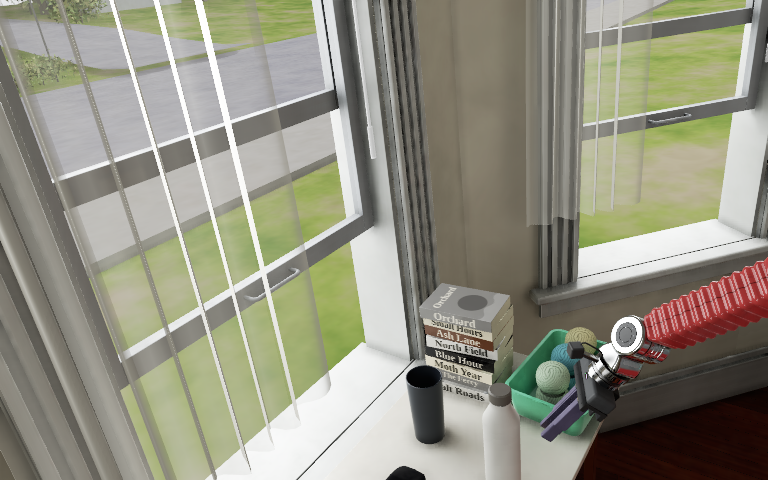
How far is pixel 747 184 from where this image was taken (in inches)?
84.52

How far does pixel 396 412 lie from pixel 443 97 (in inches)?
34.65

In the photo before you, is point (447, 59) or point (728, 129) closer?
point (447, 59)

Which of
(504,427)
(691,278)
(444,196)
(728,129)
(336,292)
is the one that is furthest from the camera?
(728,129)

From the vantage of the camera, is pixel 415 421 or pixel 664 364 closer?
pixel 415 421

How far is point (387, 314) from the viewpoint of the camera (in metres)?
1.702

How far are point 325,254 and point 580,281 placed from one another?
3.441ft

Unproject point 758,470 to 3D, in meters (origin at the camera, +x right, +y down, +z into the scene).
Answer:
(1.397, 0.860, 2.128)

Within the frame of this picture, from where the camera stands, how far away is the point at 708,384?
7.930 ft

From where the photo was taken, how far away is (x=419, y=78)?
1.472 metres

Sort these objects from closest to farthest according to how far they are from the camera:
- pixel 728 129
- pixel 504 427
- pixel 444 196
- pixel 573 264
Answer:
pixel 504 427
pixel 444 196
pixel 573 264
pixel 728 129

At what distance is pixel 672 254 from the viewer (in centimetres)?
213.4

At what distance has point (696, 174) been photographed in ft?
19.879

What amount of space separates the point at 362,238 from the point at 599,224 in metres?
4.137

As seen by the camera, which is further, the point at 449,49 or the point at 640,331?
the point at 449,49

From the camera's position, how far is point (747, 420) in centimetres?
235.1

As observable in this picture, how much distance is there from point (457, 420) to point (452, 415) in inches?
0.85

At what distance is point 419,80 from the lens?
1.474m

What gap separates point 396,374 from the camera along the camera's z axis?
5.515 ft

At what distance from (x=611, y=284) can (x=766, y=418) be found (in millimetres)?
1020

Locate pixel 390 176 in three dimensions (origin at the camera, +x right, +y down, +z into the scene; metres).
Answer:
(0.017, -0.166, 1.490)

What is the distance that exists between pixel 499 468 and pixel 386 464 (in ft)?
0.952

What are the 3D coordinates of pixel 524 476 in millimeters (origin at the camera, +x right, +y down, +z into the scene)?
(301, 507, 1223)
